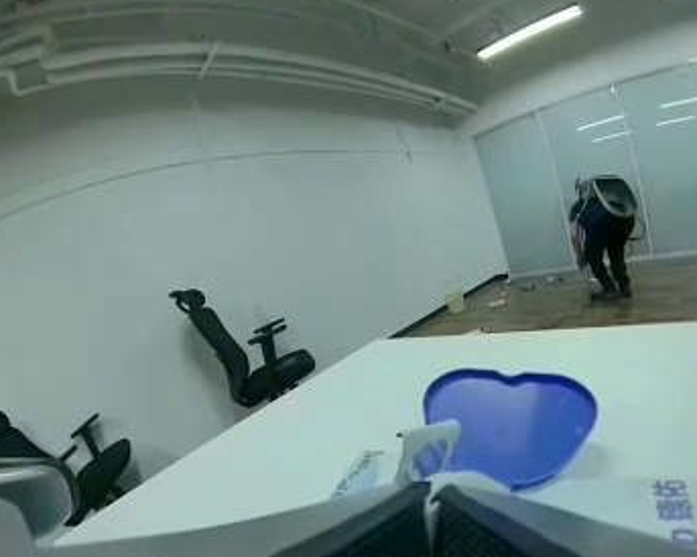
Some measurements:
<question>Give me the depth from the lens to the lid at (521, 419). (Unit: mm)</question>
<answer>144 millimeters</answer>
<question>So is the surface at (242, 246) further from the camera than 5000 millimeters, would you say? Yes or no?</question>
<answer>no</answer>
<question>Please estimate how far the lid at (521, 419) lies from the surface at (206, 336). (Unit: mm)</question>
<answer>1965 millimeters</answer>
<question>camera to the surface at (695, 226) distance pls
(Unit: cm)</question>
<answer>216.3 centimeters</answer>
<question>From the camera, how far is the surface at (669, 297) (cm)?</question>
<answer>157.2 centimeters</answer>
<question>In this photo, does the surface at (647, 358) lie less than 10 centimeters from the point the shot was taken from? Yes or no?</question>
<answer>no</answer>
